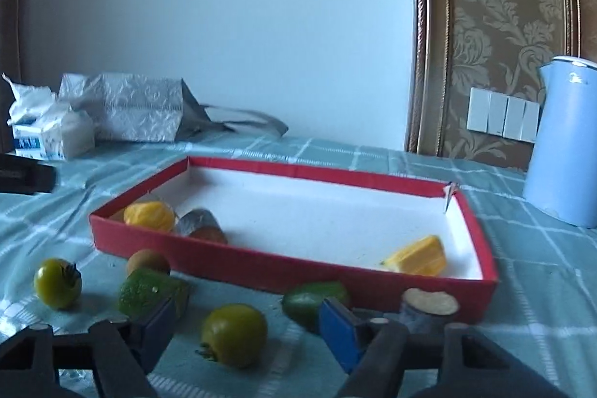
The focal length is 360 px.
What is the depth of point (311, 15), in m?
0.721
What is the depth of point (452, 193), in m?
0.343
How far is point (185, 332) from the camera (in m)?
0.211
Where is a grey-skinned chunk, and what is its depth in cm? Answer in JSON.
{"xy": [199, 219], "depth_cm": 27.3}
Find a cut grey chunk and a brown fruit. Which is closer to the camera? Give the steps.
Cut grey chunk: at (429, 307), depth ≈ 18.1 cm
Brown fruit: at (147, 263), depth ≈ 23.8 cm
Depths: 18.1 < 23.8
Answer: cut grey chunk
